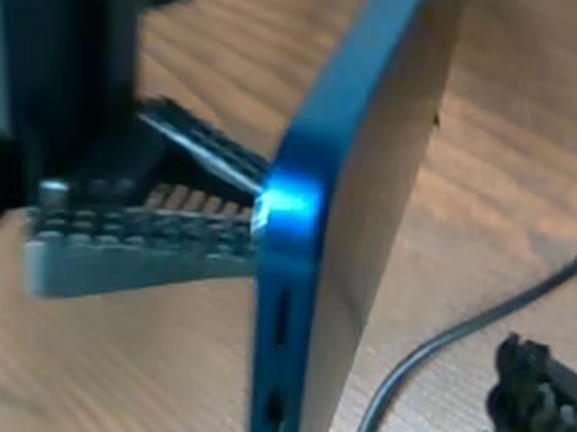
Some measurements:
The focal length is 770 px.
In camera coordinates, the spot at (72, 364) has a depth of 40.9cm.
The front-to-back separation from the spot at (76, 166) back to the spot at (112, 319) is 21.6cm.
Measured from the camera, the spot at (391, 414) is 33.2cm away.
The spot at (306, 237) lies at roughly 8.6cm from the camera.
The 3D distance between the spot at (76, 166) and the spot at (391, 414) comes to 19.6cm.
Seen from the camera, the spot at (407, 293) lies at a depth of 34.1cm.
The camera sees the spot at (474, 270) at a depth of 33.2cm.
